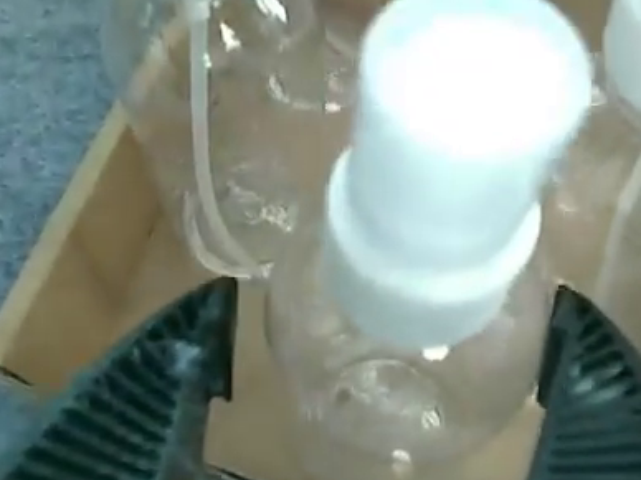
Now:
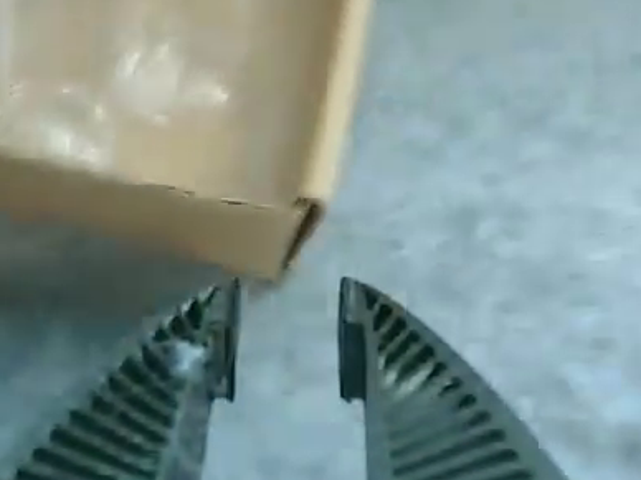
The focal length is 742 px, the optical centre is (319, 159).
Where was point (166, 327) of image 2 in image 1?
on the gripper
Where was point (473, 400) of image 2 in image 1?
on the gripper
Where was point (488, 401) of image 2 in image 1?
on the gripper
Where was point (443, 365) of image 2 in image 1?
on the gripper
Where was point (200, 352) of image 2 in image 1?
on the gripper
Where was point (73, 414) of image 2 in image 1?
on the gripper
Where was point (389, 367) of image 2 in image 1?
on the gripper
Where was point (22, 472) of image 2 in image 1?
on the gripper
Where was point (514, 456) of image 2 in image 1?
on the gripper
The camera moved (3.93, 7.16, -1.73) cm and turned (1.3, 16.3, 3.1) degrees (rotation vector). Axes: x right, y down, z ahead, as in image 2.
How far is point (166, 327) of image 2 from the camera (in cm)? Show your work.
In image 1: it moves with the camera, so can't triangulate
Depth ≈ 10.6 cm
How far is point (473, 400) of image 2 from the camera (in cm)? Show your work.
In image 1: it moves with the camera, so can't triangulate
Depth ≈ 9.5 cm
